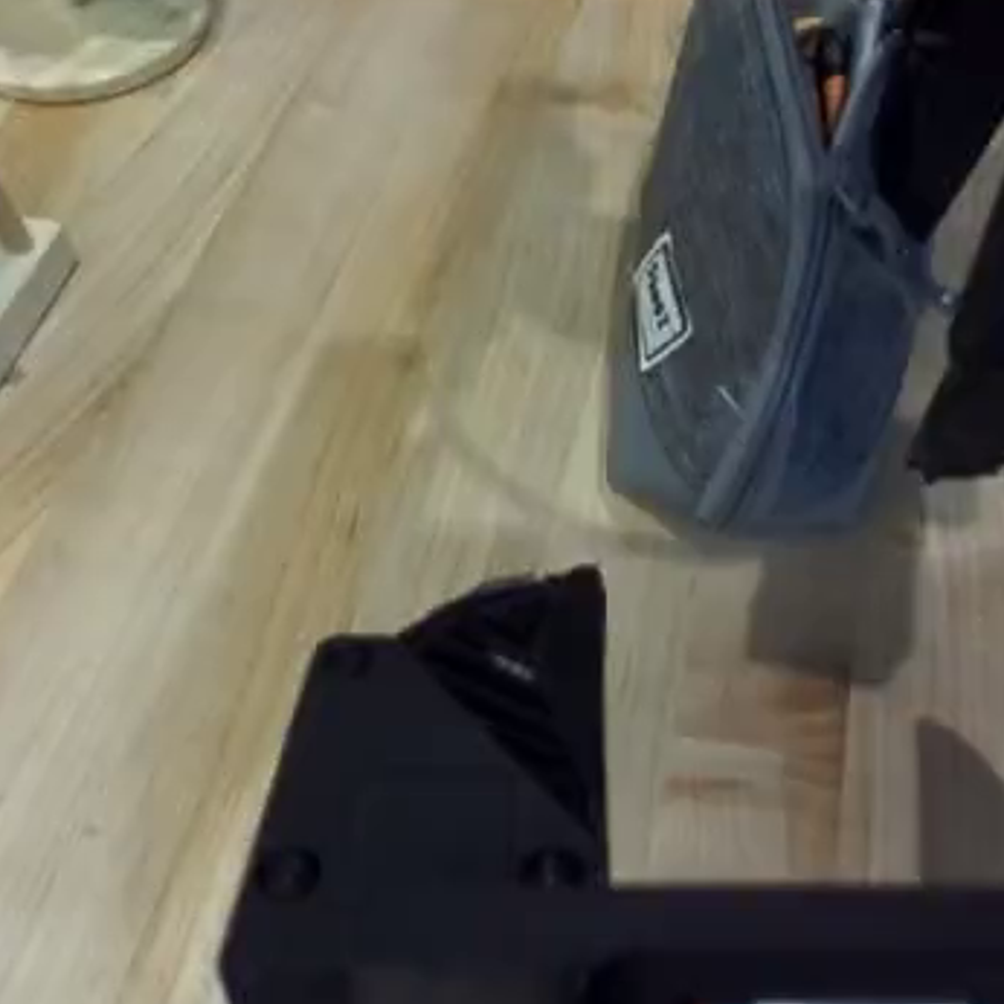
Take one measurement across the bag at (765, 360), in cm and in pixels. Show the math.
Actual size ≈ 11.4 cm
Opposite edges: (736, 529), (815, 83)
Apparent size = √((815 - 736)² + (529 - 83)²) = 453 px
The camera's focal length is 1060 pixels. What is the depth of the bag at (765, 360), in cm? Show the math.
Depth = focal length × actual size / apparent size = 1060 × 11.4 / 453 = 26.7 cm
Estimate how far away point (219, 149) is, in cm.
37.8
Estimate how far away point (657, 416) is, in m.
0.293
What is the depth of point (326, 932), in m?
0.097
